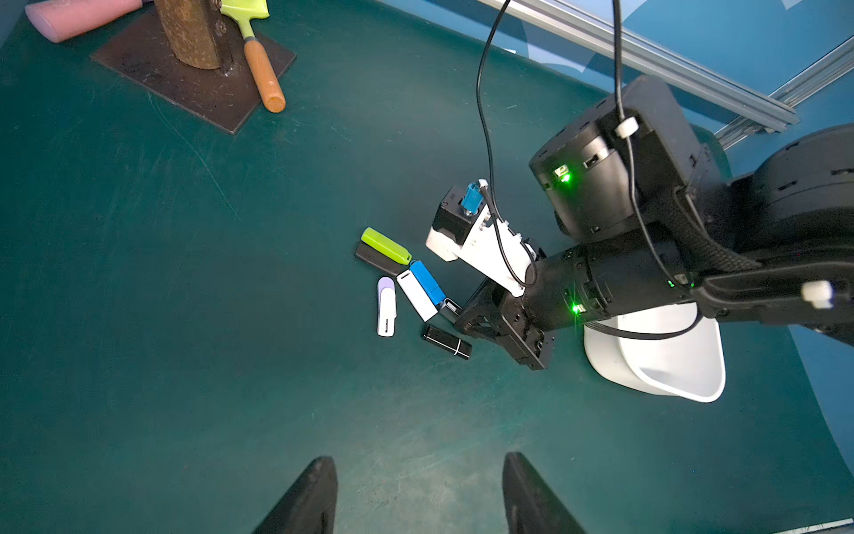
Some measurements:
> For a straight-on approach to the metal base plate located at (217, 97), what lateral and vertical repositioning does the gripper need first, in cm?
left 22.1; up 10.7
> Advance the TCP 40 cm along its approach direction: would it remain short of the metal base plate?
no
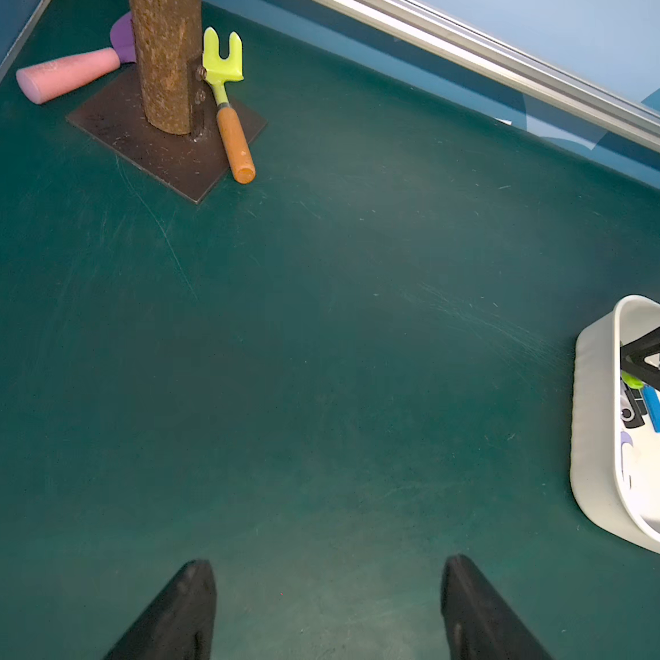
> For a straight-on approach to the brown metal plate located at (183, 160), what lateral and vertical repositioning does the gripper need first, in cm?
left 14.8; up 5.8
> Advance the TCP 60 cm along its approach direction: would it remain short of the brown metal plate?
no
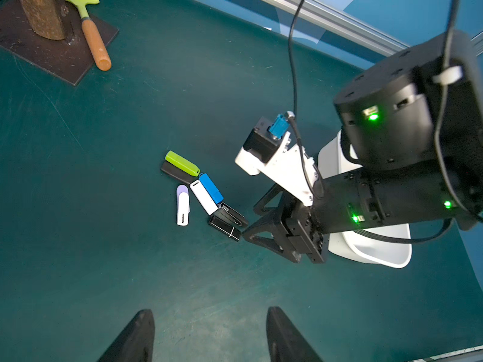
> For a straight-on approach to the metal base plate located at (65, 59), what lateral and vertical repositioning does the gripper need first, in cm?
left 22.8; up 11.4
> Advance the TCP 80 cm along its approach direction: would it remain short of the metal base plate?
no
